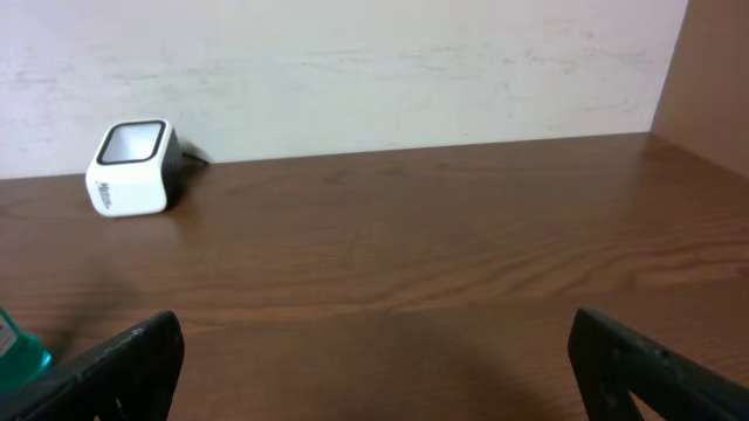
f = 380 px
* **planar fingertip move to the bottle (cm; use signs: + is left and up):** (+24.8, -13.6)
* **fingertip plane to the bottle (cm):** 12.8
